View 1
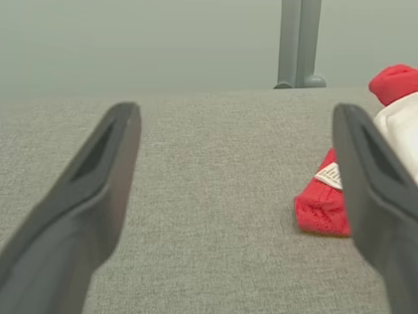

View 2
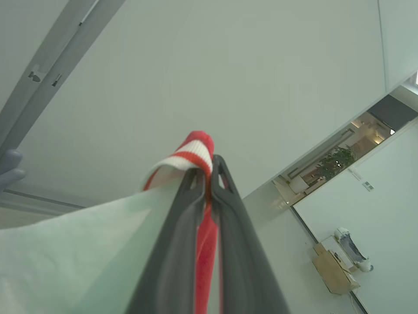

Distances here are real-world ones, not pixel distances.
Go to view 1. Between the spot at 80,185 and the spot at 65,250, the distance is 13 millimetres.
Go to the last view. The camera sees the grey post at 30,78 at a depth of 433 millimetres.
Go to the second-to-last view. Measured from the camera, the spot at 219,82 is 820 millimetres away.
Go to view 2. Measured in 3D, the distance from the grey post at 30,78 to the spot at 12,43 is 75 millimetres.
